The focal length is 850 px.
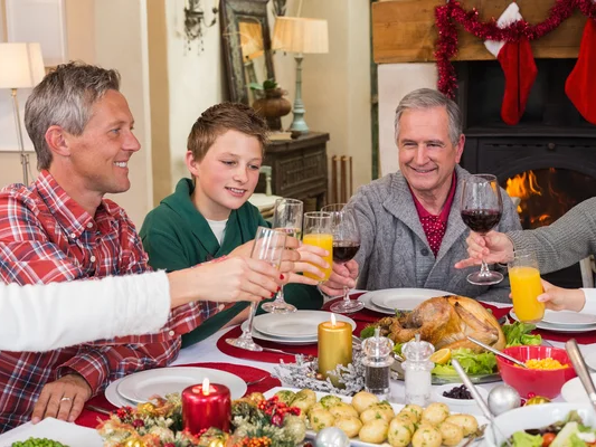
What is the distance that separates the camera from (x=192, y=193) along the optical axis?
8.18ft

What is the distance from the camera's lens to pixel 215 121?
244 centimetres

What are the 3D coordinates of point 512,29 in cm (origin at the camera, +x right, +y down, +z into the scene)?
(97, -88, 387)

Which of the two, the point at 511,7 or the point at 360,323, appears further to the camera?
the point at 511,7

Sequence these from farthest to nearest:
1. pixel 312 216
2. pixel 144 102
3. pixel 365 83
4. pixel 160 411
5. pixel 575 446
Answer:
pixel 365 83 > pixel 144 102 > pixel 312 216 > pixel 160 411 > pixel 575 446

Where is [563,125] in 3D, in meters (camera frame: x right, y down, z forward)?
(1.28, -0.47, 4.15)

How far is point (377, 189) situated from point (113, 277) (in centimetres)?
153

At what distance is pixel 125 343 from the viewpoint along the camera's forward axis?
1.66 metres

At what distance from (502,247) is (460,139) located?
0.60 meters

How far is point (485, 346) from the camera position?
63.6 inches

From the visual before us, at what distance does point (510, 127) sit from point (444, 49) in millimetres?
517

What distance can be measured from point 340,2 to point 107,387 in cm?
540

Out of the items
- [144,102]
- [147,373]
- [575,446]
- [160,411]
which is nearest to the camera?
[575,446]

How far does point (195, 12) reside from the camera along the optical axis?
5232 millimetres

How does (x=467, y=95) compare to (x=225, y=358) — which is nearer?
(x=225, y=358)

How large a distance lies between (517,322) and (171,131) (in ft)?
12.1

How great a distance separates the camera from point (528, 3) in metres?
3.87

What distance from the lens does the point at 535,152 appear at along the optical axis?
4099 mm

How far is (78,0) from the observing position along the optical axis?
16.4 feet

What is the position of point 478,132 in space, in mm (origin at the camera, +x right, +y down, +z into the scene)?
(871, -441, 4141)

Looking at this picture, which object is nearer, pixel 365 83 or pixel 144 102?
pixel 144 102

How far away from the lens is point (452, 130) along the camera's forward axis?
8.93 ft

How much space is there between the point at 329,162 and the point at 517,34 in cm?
299
